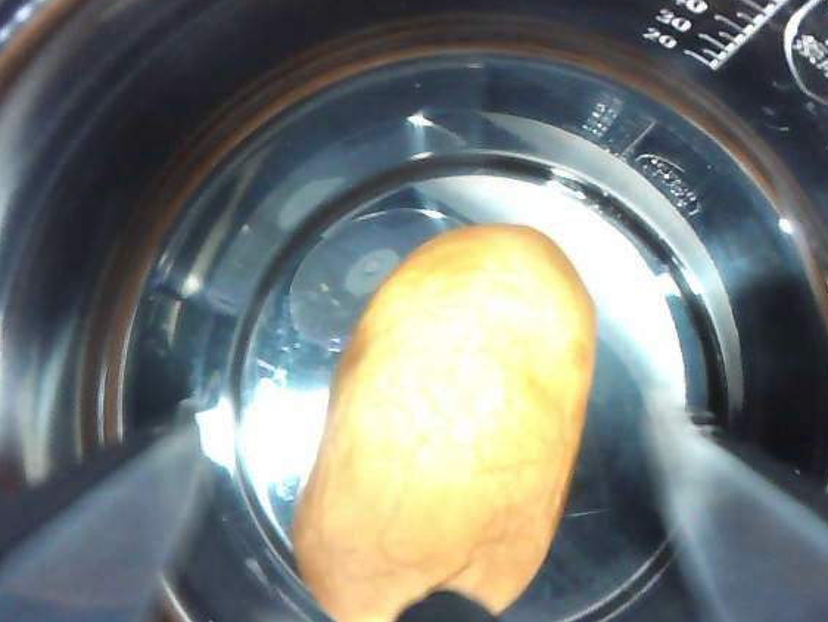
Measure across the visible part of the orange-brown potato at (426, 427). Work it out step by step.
Physical size ~ 4.9 cm
Edges: (330, 399), (573, 470)
Size in the image = sqrt((573 - 330)**2 + (470 - 399)**2) = 253 px
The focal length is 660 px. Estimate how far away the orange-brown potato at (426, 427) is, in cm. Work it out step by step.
Depth = focal length * physical size / size in the image = 660 * 4.9 / 253 = 12.8 cm
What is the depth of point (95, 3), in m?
0.10
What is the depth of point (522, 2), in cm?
14.3
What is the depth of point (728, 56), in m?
0.14
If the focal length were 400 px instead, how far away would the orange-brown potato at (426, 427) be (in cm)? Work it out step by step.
Depth = focal length * physical size / size in the image = 400 * 4.9 / 253 = 7.7 cm
